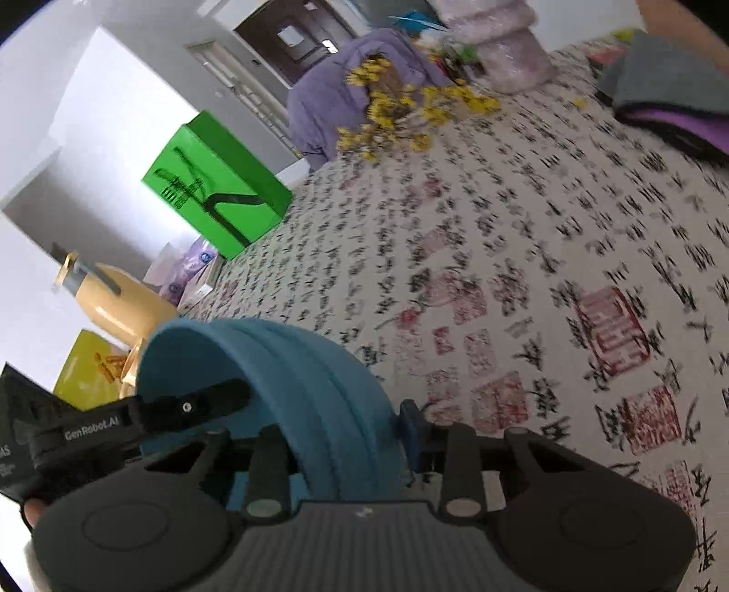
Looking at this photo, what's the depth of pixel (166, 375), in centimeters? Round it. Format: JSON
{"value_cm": 17}
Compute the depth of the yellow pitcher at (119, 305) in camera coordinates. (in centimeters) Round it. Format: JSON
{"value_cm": 57}
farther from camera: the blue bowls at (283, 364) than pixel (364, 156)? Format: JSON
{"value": false}
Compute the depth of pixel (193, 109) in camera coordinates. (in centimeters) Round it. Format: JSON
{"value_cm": 205}
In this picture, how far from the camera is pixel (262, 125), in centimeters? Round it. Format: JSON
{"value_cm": 292}
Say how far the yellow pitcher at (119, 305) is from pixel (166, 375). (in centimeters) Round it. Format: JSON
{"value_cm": 57}
